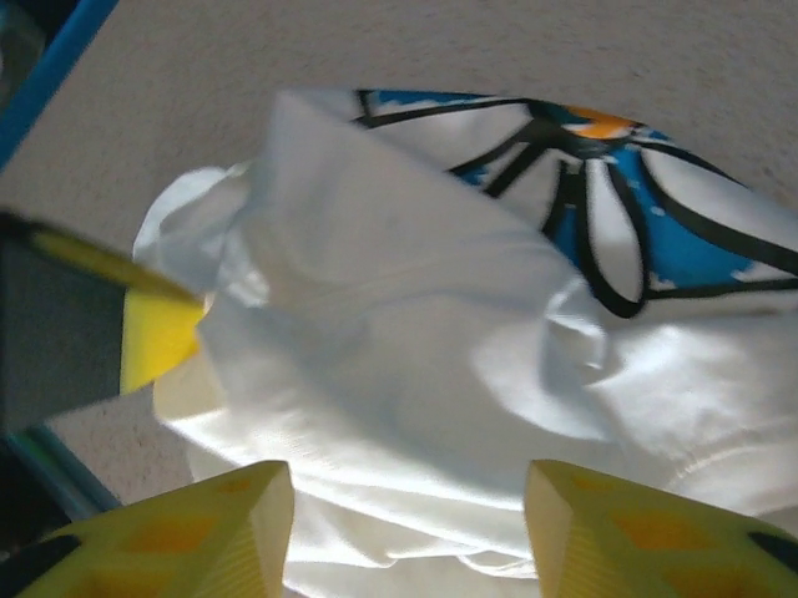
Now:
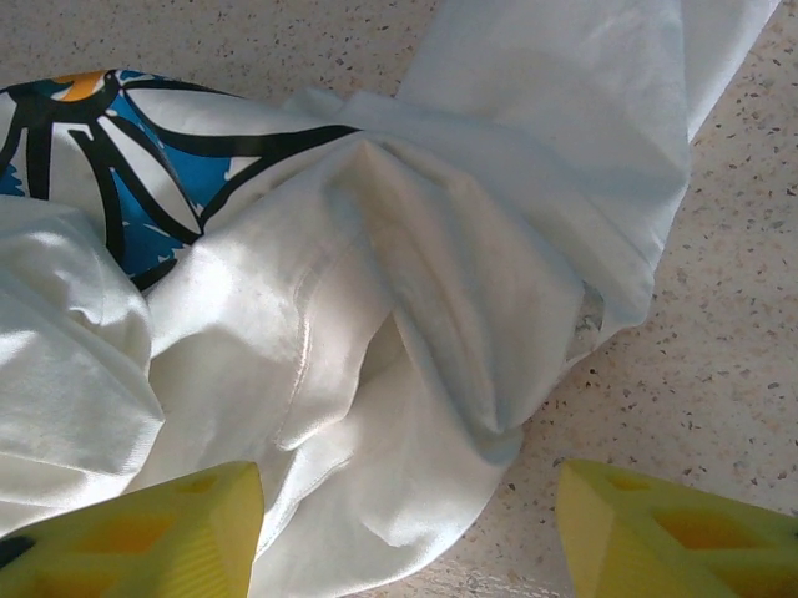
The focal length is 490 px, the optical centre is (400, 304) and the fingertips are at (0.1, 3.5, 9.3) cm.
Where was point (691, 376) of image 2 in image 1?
out of view
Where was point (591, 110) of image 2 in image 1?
out of view
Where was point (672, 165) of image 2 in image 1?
out of view
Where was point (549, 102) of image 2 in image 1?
out of view
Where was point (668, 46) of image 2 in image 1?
out of view
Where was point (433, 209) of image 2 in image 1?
out of view
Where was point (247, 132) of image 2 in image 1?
[791, 247]
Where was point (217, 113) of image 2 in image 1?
[759, 215]
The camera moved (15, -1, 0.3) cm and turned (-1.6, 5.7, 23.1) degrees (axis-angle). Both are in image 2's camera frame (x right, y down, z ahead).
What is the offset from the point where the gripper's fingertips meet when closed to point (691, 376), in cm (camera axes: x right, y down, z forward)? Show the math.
In image 1: out of view, so can't triangulate
Estimated depth ≈ 18.1 cm
Right of the camera ≈ 10.9 cm
Down from the camera ≈ 2.7 cm
Offset = (right, down, depth) − fingertips = (10.9, 2.7, 18.1) − (0.1, 3.5, 9.3) = (10.8, -0.8, 8.8) cm
Would the fingertips close on that exact spot? no
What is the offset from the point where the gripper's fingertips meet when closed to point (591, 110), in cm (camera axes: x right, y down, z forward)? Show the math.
In image 1: out of view, so can't triangulate
Estimated depth ≈ 19.0 cm
Right of the camera = (x − centre x) × depth / focal length = (591 − 400) × 19.0 / 490 = 7.4 cm
Down from the camera = (y − centre y) × depth / focal length = (110 − 304) × 19.0 / 490 = -7.5 cm
Offset = (right, down, depth) − fingertips = (7.4, -7.5, 19.0) − (0.1, 3.5, 9.3) = (7.3, -11.0, 9.7) cm
Would the fingertips close on that exact spot? no
